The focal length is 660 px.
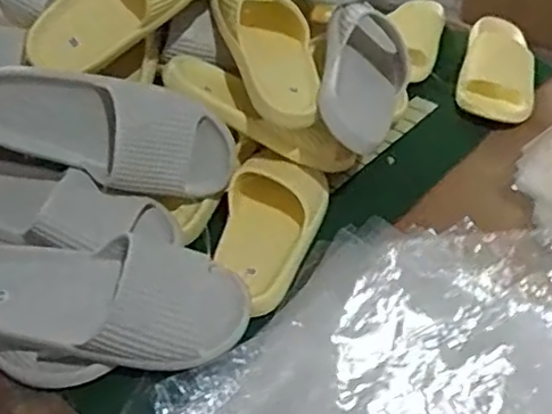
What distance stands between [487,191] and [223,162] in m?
0.316

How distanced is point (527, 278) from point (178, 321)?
293 mm

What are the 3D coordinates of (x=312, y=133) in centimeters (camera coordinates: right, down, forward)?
(4.1, -8.2, 73.6)

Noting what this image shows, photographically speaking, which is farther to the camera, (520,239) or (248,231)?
(248,231)

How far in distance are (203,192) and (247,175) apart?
0.052 m

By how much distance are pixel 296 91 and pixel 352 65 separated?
7.7 cm

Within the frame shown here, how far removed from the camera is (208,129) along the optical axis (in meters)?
0.699

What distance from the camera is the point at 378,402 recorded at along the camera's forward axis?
1.513 feet

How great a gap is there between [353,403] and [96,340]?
0.219 m

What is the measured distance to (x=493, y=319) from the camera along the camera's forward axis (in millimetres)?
504

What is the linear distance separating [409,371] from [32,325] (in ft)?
1.052

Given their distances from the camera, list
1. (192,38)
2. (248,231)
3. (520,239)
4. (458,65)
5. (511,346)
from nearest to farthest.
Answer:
(511,346) → (520,239) → (248,231) → (192,38) → (458,65)

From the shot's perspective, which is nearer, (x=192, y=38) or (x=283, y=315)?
(x=283, y=315)

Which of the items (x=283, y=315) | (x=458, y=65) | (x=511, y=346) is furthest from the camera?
(x=458, y=65)

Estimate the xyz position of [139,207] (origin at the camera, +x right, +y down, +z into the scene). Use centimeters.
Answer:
(-14.0, 0.1, 67.1)

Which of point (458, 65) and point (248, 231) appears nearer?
point (248, 231)

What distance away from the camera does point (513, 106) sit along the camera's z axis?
2.944 feet

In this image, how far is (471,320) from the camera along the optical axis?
510 mm

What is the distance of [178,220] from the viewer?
70.8 cm

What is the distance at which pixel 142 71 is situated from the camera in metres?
0.759

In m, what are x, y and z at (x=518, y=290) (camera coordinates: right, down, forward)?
(0.188, 0.065, 0.511)

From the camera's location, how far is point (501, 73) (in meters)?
0.900

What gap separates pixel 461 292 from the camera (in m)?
0.535
